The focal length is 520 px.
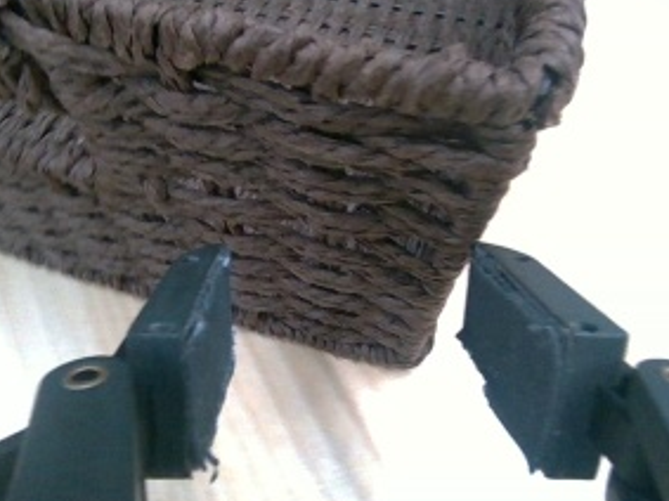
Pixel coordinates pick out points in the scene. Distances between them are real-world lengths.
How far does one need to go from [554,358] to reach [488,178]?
0.043 metres

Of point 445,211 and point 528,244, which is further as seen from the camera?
point 528,244

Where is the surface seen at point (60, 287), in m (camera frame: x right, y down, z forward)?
(-0.102, 0.014, 0.185)

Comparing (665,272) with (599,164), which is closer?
(665,272)

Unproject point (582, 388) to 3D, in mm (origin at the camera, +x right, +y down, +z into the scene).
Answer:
(35, 20, 74)

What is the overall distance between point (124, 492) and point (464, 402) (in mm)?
138

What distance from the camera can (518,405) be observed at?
0.272 ft

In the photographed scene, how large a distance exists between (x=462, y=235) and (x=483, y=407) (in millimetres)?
92

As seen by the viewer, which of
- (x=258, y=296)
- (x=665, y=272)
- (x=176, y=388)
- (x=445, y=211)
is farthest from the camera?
(x=665, y=272)

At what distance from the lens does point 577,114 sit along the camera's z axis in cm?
23.7

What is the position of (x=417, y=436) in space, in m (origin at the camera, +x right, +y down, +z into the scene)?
(0.026, 0.059, 0.164)

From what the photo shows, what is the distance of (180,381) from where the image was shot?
70 mm

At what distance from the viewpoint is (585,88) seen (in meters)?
0.246

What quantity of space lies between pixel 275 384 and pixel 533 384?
0.107 meters

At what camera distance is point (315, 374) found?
173 mm

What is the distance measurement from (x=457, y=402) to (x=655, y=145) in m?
0.149

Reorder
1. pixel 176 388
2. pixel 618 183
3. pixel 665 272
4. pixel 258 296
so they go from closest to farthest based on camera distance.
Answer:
pixel 176 388, pixel 258 296, pixel 665 272, pixel 618 183

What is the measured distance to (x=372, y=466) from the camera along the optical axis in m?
0.159

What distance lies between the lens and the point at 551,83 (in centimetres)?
9.7

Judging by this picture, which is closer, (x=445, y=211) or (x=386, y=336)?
(x=445, y=211)

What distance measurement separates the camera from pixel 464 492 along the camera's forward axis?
15.6 centimetres

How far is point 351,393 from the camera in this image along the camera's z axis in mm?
170
